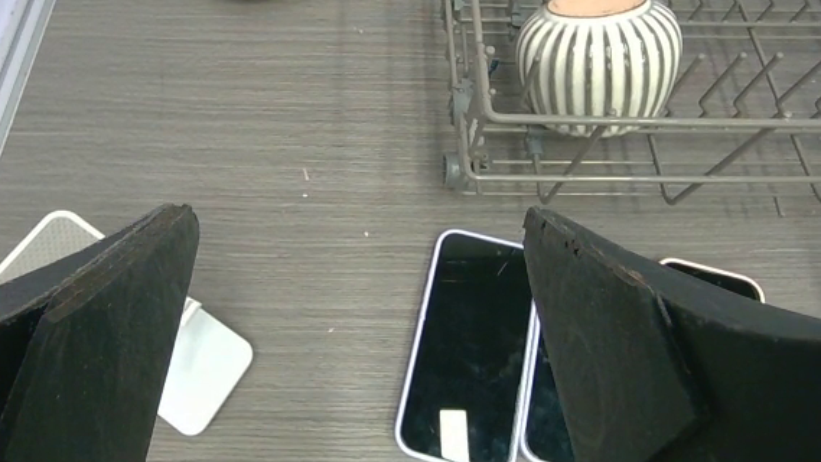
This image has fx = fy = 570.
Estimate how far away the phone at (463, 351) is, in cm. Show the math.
True span ≈ 7.2 cm
Edges: (415, 341), (525, 365)
Span in pixels = sqrt((525 - 415)^2 + (365 - 341)^2) = 113 px
Distance from the camera = focal length * true span / span in pixels = 570 * 7.2 / 113 = 36.3 cm
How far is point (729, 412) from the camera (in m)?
0.067
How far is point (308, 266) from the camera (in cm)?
40.3
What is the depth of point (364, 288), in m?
0.397
